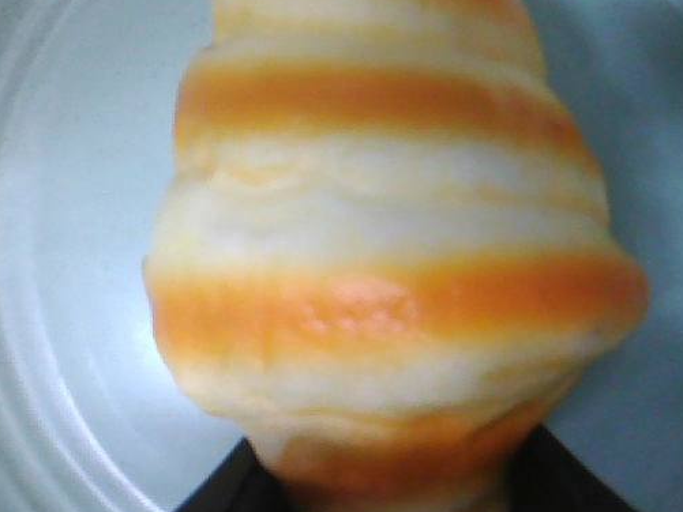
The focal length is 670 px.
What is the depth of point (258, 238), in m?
0.079
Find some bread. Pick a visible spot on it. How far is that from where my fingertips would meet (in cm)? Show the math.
Where the fingertips would meet: at (398, 477), depth ≈ 11.7 cm
Bread: at (387, 268), depth ≈ 7.6 cm
Forward = object depth - fingertip depth = 7.6 - 11.7 = -4.1 cm
Right of the fingertips ≈ -0.2 cm
Down from the fingertips ≈ -3.5 cm
Distance = sqrt(forward^2 + right^2 + down^2) = sqrt((-4.1)^2 + (-0.2)^2 + (-3.5)^2) = 5.4 cm
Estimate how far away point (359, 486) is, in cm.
8.9
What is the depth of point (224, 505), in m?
0.087
